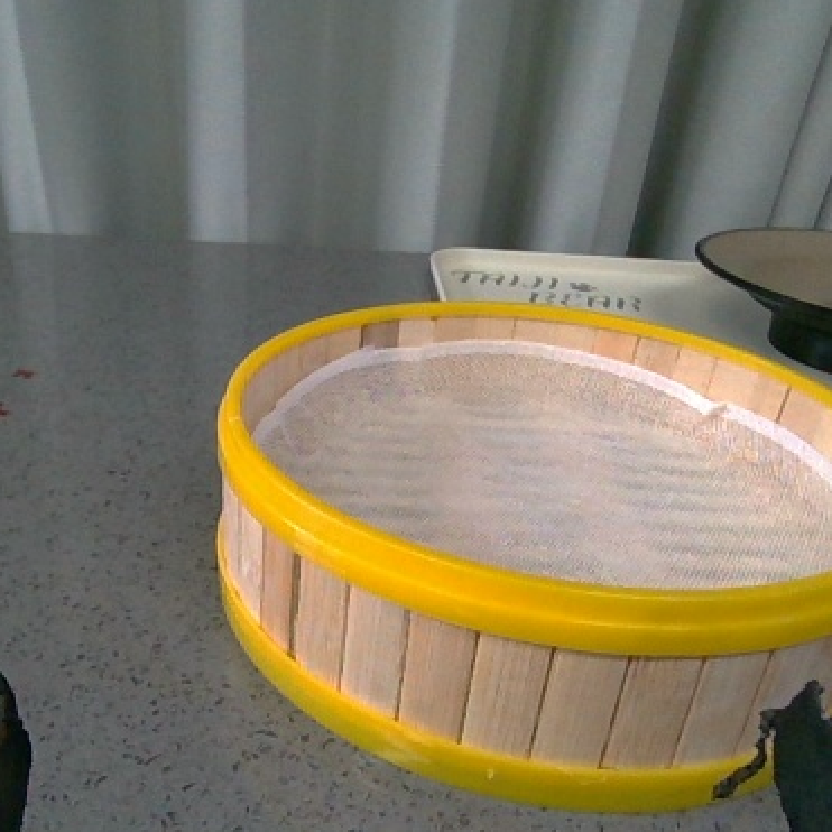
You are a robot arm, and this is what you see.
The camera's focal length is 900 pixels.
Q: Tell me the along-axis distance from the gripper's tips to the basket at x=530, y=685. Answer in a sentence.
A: In the gripper's forward direction, the gap from the tips to the basket at x=530, y=685 measures 94 millimetres.
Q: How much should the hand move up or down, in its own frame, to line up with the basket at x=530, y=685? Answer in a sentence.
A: The up/down move of the end effector in its own frame that lines it up with the basket at x=530, y=685 is 68 millimetres down.
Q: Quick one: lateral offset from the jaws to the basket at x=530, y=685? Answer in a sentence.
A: Laterally, the basket at x=530, y=685 lies away from the gripper tips by 44 millimetres right.
